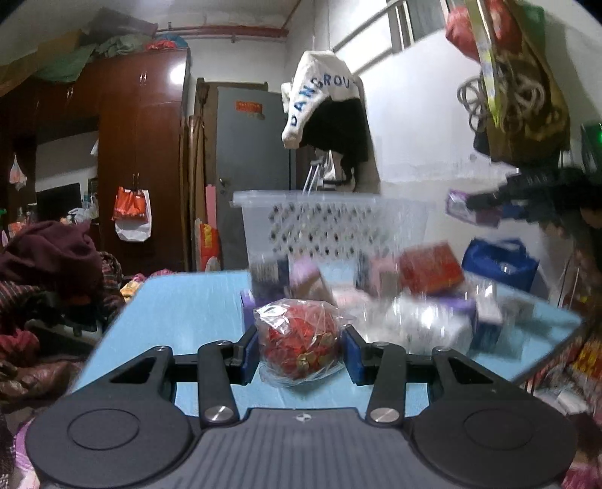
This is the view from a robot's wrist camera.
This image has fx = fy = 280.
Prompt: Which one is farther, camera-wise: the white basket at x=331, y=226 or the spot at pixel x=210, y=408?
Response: the white basket at x=331, y=226

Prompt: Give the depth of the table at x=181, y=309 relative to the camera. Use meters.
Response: 0.299 metres

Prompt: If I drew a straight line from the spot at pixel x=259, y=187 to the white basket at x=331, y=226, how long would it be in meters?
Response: 2.463 metres

